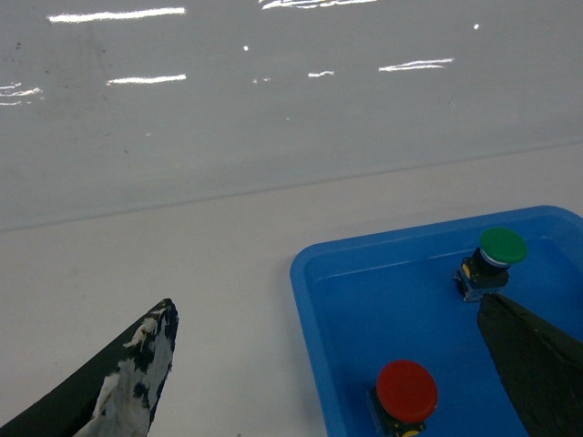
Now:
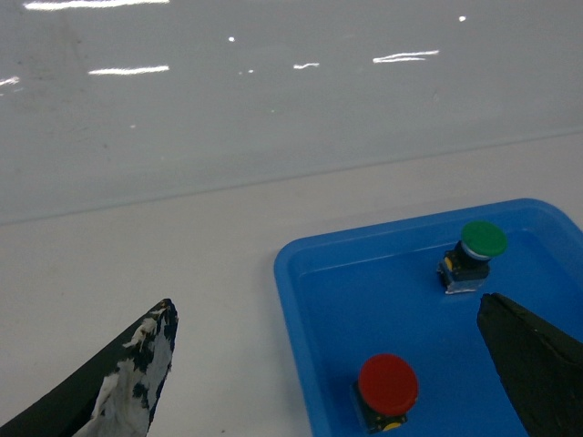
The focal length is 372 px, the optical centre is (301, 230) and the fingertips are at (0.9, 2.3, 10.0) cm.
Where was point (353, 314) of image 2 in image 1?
[370, 320]
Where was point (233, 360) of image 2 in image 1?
[248, 365]
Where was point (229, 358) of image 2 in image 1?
[243, 362]
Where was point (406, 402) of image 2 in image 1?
[425, 409]
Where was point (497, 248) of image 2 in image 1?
[517, 256]
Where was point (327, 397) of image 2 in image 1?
[343, 403]
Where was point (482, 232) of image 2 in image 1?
[501, 239]
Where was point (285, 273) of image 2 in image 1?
[301, 278]
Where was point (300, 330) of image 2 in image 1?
[317, 334]
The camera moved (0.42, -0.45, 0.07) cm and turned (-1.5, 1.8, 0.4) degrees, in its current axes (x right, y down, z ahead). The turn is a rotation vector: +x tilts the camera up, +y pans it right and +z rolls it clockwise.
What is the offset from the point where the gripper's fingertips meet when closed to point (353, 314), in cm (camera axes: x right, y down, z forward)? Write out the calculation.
Same point in image 1: (370, 320)
Lens distortion: small
Without the rotation = (370, 320) rotated by (1.5, -1.8, -0.4) degrees = (358, 309)
Disparity in x = 358 - 353 = 5 px, too small to triangulate
Estimated depth ≈ 35.0 cm
Right of the camera = (x - centre x) × depth / focal length = (353 - 301) × 35.0 / 372 = 4.9 cm
Down from the camera = (y - centre y) × depth / focal length = (314 - 230) × 35.0 / 372 = 7.9 cm
From the fingertips = (right, down, depth) - fingertips = (4.9, 7.9, 35.0) - (0.9, 2.3, 10.0) = (4.0, 5.6, 25.0) cm
Between the fingers? no
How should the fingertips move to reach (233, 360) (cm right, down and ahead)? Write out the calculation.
Same point in image 1: (248, 365)
Lens distortion: small
Without the rotation = (248, 365) rotated by (1.5, -1.8, -0.4) degrees = (237, 355)
Disparity in y = 355 - 360 = -5 px, too small to triangulate
Estimated depth ≈ 32.0 cm
Right of the camera = (x - centre x) × depth / focal length = (233 - 301) × 32.0 / 372 = -5.8 cm
Down from the camera = (y - centre y) × depth / focal length = (360 - 230) × 32.0 / 372 = 11.2 cm
From the fingertips = (right, down, depth) - fingertips = (-5.8, 11.2, 32.0) - (0.9, 2.3, 10.0) = (-6.7, 8.9, 22.0) cm
Between the fingers? no
